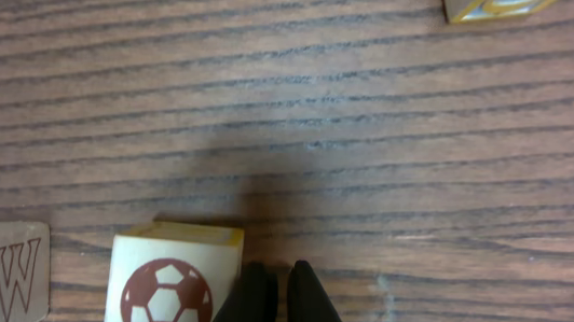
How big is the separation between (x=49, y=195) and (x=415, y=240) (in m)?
0.118

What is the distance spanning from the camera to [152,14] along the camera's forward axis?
0.371 feet

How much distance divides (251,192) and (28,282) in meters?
0.069

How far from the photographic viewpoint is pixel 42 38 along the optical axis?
0.111 metres

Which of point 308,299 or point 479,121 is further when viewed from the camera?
point 479,121

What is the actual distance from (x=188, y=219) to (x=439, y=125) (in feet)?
0.285

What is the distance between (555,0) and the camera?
11.1 cm

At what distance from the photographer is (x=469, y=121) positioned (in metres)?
0.117

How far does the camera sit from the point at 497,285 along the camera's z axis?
0.377 ft

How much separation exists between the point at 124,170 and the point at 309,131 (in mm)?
61

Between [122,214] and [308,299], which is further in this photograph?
[122,214]

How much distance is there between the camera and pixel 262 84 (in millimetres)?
114

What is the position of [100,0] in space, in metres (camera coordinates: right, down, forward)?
(-0.062, -0.054, 0.112)

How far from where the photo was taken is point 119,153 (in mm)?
110

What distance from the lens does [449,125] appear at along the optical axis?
117 mm

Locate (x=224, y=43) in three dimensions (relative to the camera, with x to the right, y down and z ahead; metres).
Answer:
(-0.021, -0.039, 0.114)

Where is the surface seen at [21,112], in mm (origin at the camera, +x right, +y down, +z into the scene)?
(-87, -16, 109)

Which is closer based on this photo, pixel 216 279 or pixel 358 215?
pixel 216 279

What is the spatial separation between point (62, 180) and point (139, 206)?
2.7 cm

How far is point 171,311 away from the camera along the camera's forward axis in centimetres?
8.3

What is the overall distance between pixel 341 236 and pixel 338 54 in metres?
0.059
